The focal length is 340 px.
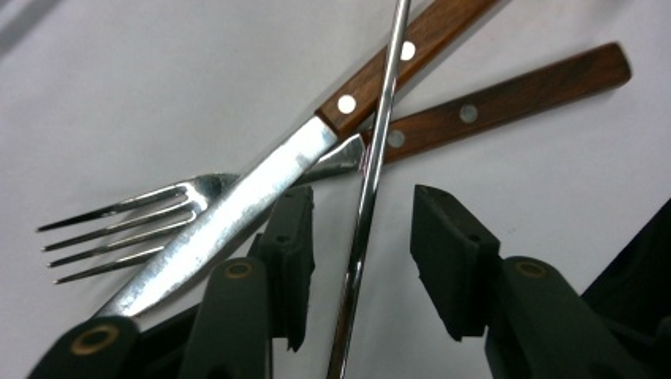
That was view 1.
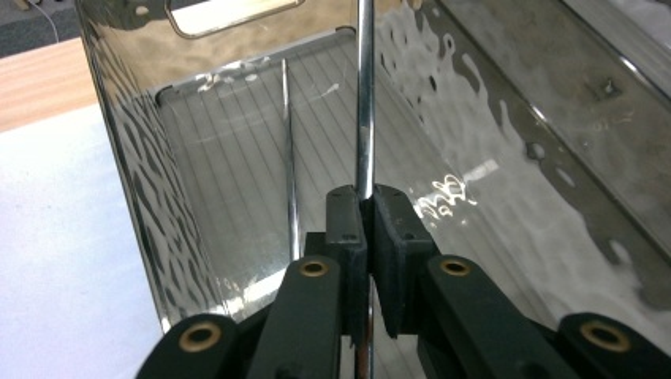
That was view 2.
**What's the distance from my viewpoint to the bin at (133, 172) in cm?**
12.6 centimetres.

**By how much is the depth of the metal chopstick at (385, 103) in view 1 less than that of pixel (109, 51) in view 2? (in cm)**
5.3 centimetres.

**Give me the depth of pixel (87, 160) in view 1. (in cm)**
12.2 centimetres.

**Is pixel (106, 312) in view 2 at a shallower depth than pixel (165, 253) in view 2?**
No.

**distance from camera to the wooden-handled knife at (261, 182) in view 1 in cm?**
11.6 centimetres.

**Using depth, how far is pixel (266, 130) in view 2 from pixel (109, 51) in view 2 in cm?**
8.9 centimetres.

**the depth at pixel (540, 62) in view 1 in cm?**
12.9 centimetres.

